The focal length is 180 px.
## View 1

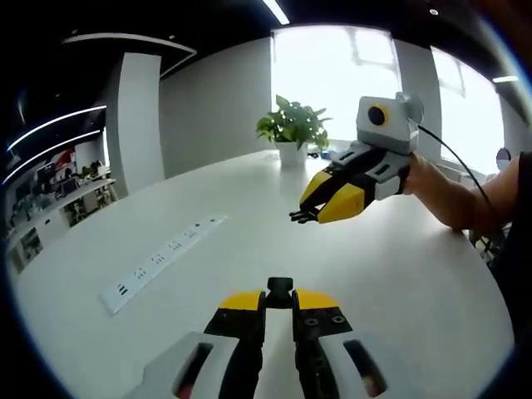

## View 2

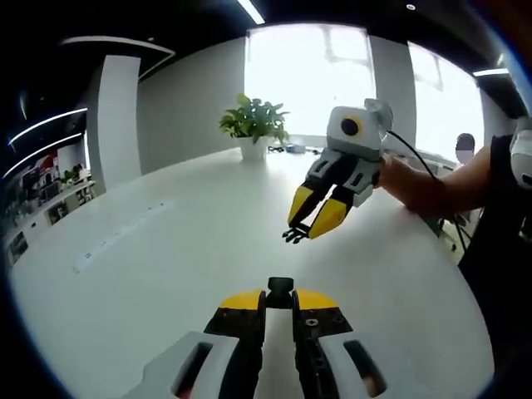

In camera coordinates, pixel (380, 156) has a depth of 20 cm.
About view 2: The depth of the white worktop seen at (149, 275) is 17 cm.
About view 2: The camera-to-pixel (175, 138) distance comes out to 237 cm.
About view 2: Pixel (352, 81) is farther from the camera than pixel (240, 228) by 135 cm.
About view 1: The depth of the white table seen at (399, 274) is 19 cm.
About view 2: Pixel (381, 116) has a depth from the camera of 17 cm.
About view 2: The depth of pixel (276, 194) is 43 cm.
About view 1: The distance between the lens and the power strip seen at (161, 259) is 24 cm.
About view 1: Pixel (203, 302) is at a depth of 17 cm.
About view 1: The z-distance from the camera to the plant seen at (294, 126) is 72 cm.
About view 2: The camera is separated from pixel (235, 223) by 29 cm.
